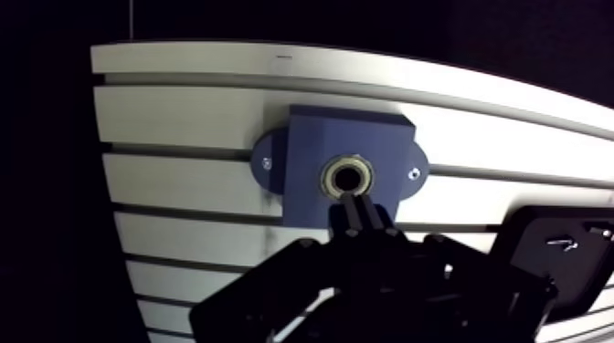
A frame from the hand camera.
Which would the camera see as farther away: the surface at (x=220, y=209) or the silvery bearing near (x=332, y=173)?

the surface at (x=220, y=209)

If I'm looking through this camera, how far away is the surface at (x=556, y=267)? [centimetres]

28.3 centimetres

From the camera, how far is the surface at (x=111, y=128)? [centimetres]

22.0 centimetres

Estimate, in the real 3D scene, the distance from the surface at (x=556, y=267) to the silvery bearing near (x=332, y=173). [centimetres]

28.3 centimetres

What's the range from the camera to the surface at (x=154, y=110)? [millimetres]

216 millimetres

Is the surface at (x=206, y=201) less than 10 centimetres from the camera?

nope

